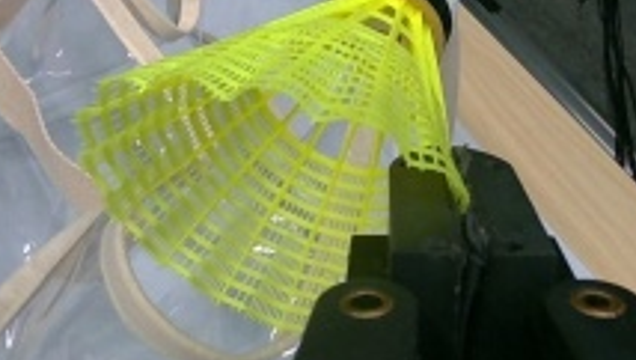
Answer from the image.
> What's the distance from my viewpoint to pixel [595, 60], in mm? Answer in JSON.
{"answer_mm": 1384}
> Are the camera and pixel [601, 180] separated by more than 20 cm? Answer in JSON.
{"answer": true}
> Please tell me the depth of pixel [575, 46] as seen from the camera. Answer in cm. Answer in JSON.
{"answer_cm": 140.7}
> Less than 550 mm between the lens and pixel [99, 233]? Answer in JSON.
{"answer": true}
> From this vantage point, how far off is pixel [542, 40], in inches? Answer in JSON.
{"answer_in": 55.6}
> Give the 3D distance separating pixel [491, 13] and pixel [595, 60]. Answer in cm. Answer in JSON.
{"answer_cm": 25.9}
